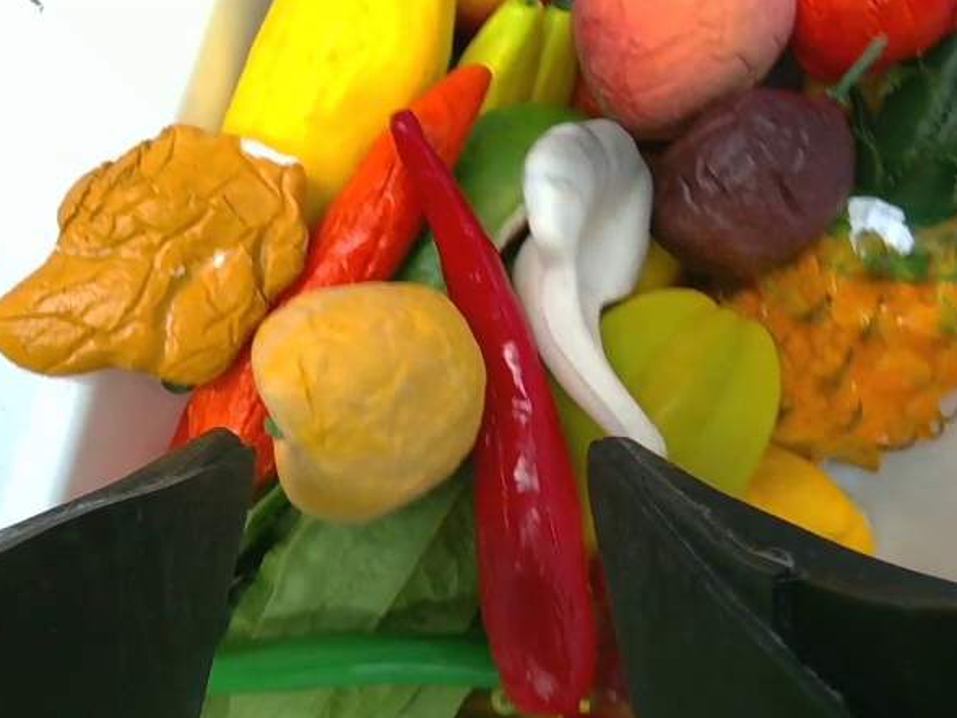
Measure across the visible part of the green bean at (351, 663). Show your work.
Physical span ≈ 1.4 cm
Edges: (351, 634), (352, 686)
Span in pixels = √((352 − 351)² + (686 − 634)²) = 52 px
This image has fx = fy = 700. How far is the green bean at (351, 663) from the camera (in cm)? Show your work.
Depth = focal length × physical span ÷ span in pixels = 700 × 1.4 ÷ 52 = 18.8 cm
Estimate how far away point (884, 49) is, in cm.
20.7
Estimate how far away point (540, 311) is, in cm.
19.9
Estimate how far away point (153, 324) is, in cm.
18.2
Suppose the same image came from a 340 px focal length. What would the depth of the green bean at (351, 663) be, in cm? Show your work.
Depth = focal length × physical span ÷ span in pixels = 340 × 1.4 ÷ 52 = 9.2 cm
